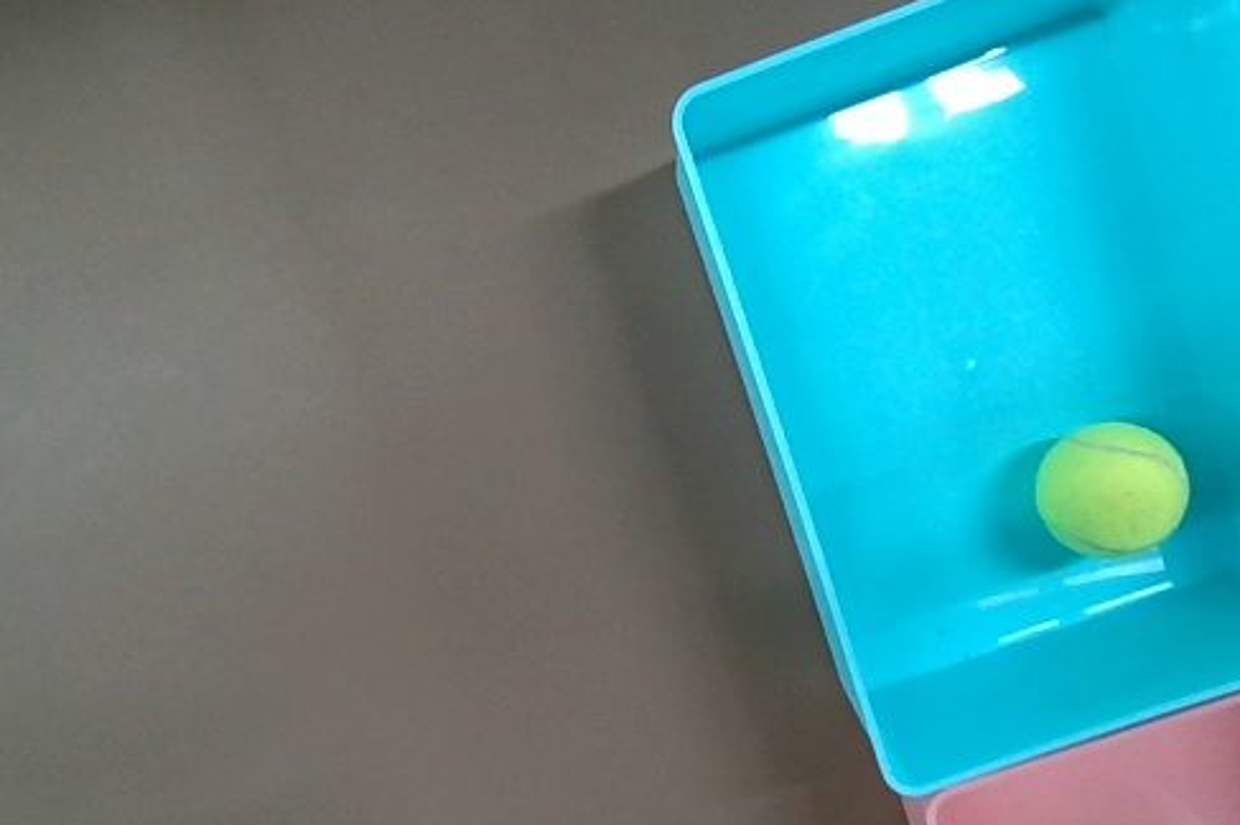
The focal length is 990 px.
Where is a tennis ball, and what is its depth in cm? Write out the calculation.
Pixel: (1111, 485)
Edges: (1112, 423), (1112, 556)
Apparent size = 556 - 423 = 133 px
True size ≈ 6.5 cm
Distance = focal length · true size / apparent size = 990 · 6.5 / 133 = 48.4 cm
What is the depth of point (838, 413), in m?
0.514
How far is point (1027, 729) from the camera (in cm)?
45.4
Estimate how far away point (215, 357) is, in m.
0.515
